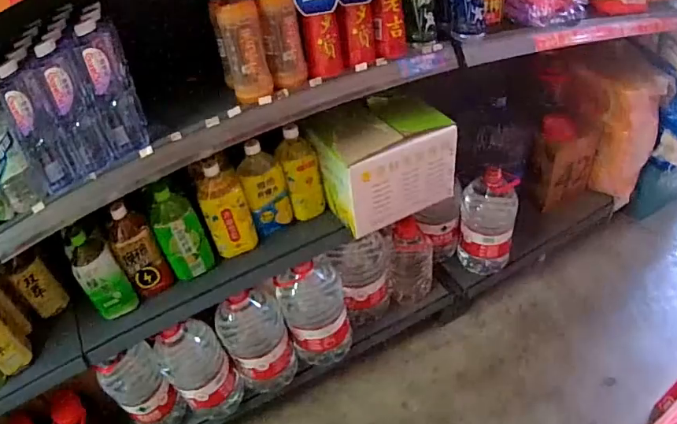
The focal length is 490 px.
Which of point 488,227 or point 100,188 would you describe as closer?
point 100,188

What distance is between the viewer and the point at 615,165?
1495 mm

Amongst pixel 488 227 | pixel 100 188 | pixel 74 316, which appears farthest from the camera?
pixel 488 227

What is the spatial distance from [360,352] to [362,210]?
60.6 centimetres

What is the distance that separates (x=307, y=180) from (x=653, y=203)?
1.497 meters

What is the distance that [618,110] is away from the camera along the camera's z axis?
1.389m

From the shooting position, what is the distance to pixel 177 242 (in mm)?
920

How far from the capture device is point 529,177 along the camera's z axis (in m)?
1.509

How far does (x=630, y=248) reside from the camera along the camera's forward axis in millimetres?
1599

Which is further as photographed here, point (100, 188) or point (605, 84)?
point (605, 84)

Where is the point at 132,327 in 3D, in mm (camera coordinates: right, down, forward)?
(-448, 232, 957)

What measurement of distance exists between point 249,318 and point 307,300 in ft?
0.463

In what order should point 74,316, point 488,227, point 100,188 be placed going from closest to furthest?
point 100,188 < point 74,316 < point 488,227

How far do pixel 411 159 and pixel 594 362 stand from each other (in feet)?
2.905

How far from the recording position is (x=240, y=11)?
27.38 inches

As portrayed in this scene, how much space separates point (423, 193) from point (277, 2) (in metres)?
0.519

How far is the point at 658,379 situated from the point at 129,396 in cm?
154.7

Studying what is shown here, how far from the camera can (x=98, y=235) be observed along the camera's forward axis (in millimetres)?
862

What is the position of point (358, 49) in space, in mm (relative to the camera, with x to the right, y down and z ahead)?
(30, -286, 818)

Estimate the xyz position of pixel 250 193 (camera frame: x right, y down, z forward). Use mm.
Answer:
(-176, -39, 966)

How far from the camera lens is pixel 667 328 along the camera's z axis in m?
1.319

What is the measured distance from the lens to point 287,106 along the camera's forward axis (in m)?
0.807
